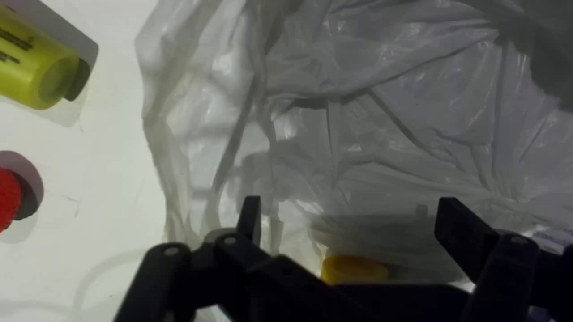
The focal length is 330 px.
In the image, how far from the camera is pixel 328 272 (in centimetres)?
18.9

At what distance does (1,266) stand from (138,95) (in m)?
0.160

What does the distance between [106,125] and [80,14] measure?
62mm

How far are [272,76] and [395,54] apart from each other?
0.066 m

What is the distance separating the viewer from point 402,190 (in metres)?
0.193

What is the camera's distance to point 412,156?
0.617 feet

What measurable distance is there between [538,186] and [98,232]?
27.0 centimetres

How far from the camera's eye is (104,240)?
0.218 m

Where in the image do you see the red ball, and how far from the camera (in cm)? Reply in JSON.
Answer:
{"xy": [8, 197], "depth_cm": 19.2}

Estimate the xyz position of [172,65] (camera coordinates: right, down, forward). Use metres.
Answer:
(-0.046, -0.039, 0.130)

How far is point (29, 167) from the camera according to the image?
0.207m

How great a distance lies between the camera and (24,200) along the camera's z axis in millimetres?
213

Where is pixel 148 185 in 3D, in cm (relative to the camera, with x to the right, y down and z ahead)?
(-8.8, 1.4, 20.6)

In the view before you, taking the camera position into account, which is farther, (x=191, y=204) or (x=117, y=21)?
(x=117, y=21)

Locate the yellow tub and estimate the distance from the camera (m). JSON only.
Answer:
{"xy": [355, 268], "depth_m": 0.192}

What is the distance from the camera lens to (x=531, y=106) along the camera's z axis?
17.6 centimetres

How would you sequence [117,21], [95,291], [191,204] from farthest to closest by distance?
[95,291], [117,21], [191,204]

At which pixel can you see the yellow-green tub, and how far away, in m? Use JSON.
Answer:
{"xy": [33, 63], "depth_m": 0.155}

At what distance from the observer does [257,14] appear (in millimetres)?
135
